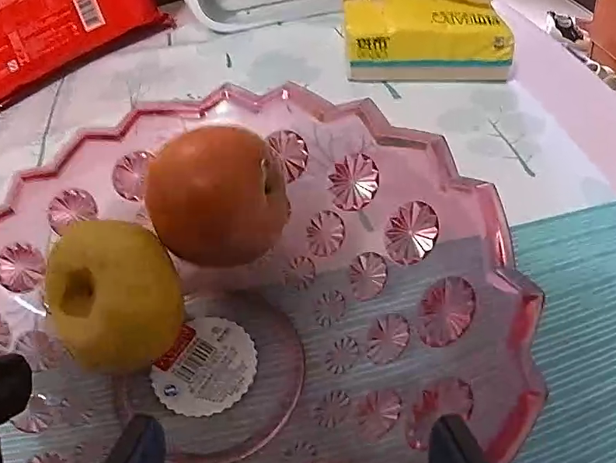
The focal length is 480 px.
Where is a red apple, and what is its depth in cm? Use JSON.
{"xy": [218, 196], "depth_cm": 19.1}
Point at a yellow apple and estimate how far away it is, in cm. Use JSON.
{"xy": [114, 292], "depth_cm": 17.6}
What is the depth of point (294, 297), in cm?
23.8
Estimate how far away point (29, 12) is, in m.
0.379
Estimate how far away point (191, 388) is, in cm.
21.7
